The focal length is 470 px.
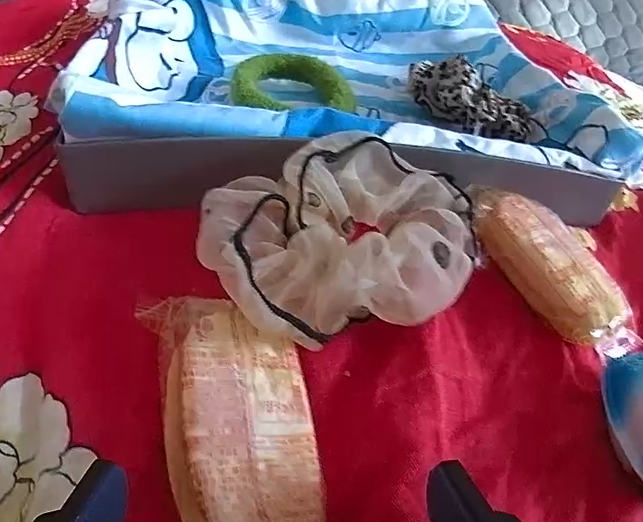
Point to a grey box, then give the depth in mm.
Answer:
(150, 176), 191 mm

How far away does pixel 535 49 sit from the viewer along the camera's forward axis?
0.47 m

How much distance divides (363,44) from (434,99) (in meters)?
0.13

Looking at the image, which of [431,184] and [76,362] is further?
[431,184]

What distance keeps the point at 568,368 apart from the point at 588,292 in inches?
1.28

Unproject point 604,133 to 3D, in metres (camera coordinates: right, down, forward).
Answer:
(0.165, -0.081, 0.232)

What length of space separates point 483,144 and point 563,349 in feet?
0.34

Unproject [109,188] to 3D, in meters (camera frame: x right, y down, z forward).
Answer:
(-0.092, -0.035, 0.191)

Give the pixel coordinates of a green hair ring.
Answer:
[289,81]

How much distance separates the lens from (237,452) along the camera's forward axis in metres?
0.12

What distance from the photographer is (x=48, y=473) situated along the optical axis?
4.59 inches

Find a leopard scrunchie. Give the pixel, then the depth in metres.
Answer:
[471,100], 0.247 metres

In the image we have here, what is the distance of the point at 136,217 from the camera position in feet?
0.65

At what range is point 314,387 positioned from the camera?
6.03 inches

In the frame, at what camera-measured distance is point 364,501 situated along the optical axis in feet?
0.41

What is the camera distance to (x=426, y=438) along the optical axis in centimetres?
13.7

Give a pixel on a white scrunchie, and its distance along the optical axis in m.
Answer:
(342,247), 0.138 m

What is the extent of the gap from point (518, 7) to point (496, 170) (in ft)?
1.95

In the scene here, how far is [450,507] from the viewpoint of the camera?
0.09 meters

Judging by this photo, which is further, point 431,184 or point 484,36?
point 484,36

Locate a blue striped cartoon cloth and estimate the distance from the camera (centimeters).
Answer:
[289,20], 34.8 centimeters

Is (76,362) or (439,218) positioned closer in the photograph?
(76,362)
